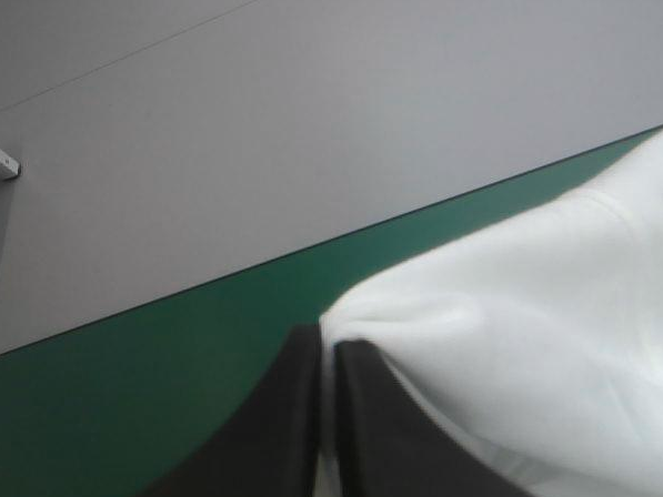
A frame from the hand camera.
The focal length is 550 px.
what depth is the spot at <327, 280> at
[millimeters]
Answer: 353 mm
what depth is the spot at <253, 223> at
[millimeters]
Answer: 386 mm
what depth is the spot at <199, 433> at
[millimeters]
Answer: 333 mm
what depth is the spot at <387, 474> at
[millimeters]
Answer: 67 mm
what depth is the spot at <139, 417> at
[millimeters]
Answer: 351 mm
what depth is the spot at <355, 440> at
[millimeters]
Answer: 77 mm
For the log: distance between the spot at <384, 412> and the spot at <139, 417>, in millimeters?
Answer: 308 mm
